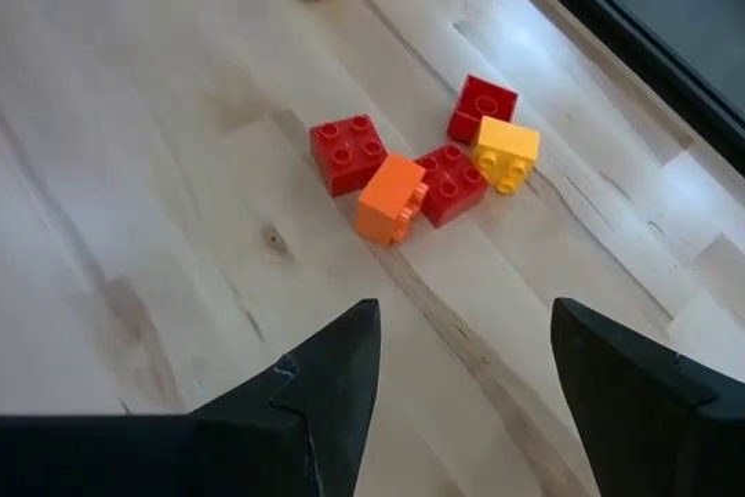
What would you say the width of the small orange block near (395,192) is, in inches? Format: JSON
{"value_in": 1.0}

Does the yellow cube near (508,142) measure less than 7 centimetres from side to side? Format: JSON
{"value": true}

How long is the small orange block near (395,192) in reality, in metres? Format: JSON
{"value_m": 0.042}

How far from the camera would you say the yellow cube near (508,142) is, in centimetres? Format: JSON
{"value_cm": 23.0}

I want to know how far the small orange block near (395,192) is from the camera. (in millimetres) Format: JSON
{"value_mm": 205}

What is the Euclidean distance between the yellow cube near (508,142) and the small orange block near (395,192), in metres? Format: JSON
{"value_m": 0.068}

